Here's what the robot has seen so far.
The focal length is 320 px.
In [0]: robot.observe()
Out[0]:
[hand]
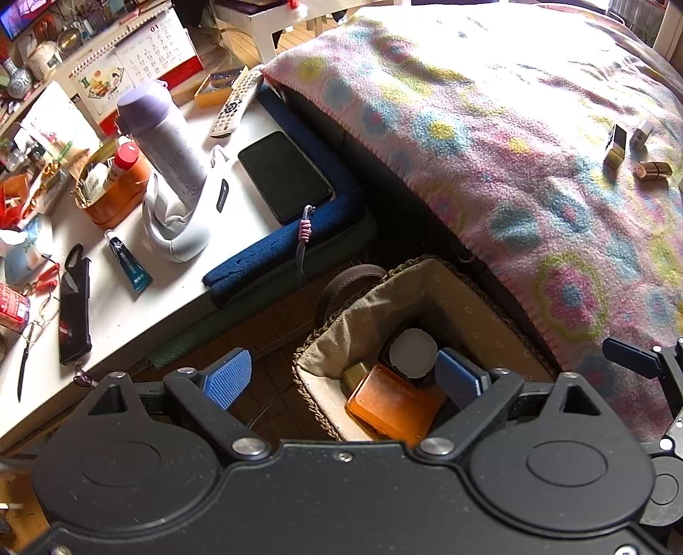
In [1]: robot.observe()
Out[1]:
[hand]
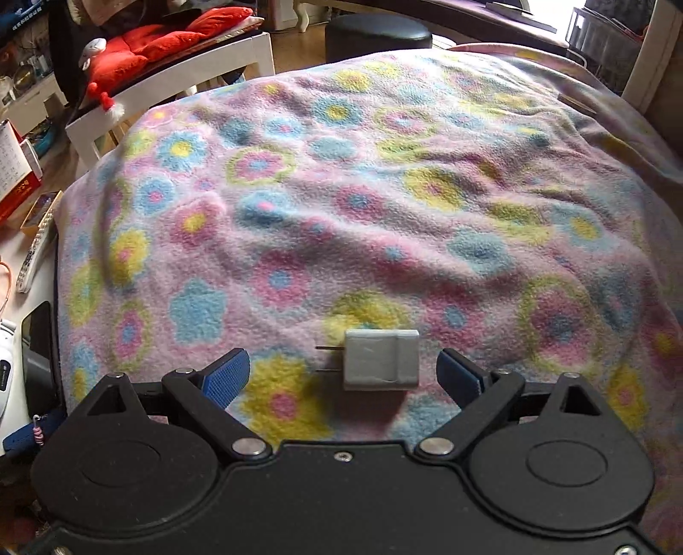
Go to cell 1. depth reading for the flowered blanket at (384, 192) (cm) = 24.2
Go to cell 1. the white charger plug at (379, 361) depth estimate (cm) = 15.7
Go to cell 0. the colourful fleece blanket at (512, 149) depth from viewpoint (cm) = 26.0
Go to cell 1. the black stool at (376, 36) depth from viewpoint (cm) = 77.8
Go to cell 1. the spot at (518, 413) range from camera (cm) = 8.7
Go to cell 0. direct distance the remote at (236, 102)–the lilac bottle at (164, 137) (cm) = 21.7
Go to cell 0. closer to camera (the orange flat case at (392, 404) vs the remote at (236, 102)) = orange flat case
